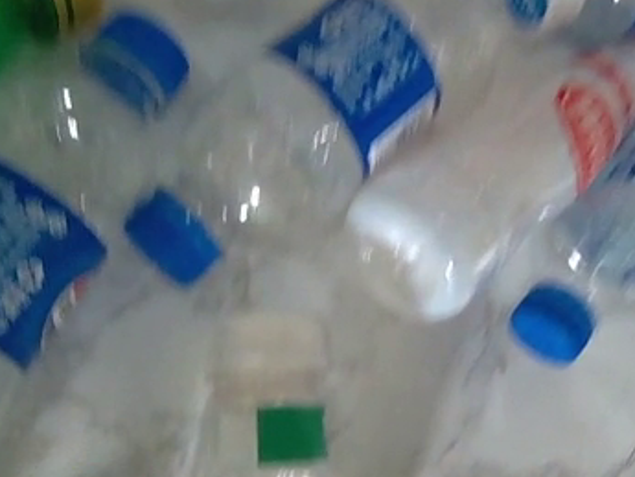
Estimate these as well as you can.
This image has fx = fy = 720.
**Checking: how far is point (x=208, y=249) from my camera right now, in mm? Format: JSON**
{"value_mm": 236}

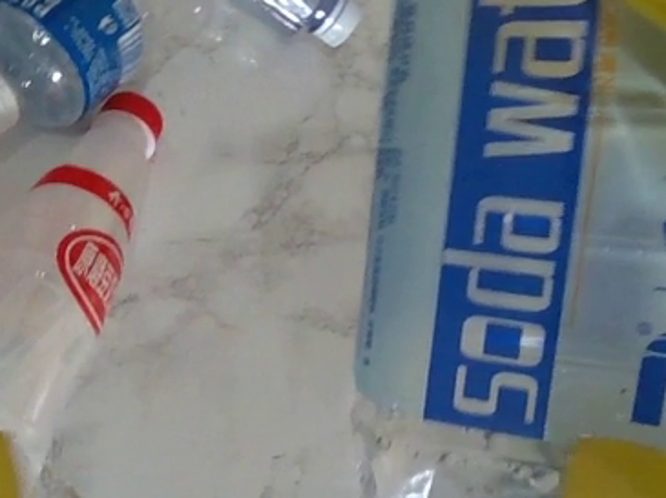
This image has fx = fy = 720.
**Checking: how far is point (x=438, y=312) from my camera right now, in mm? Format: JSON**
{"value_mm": 99}

